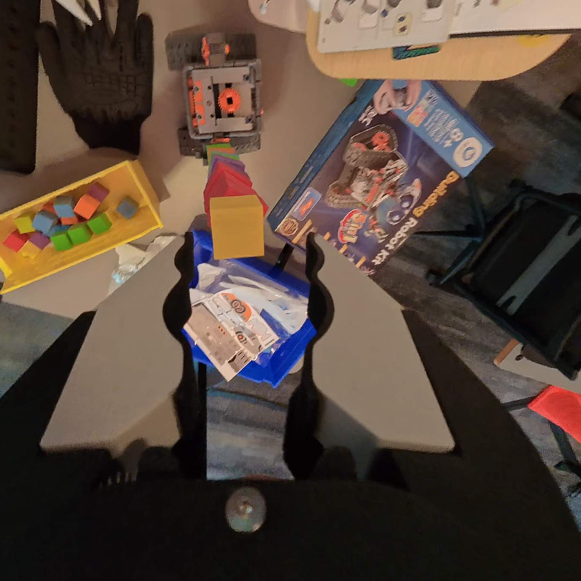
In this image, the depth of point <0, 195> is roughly 509 mm.
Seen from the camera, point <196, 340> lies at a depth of 637 mm.
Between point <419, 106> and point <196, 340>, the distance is 535 mm.
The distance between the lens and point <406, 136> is 556 mm.
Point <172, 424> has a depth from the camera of 70 mm.
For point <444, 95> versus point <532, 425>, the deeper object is point <532, 425>.
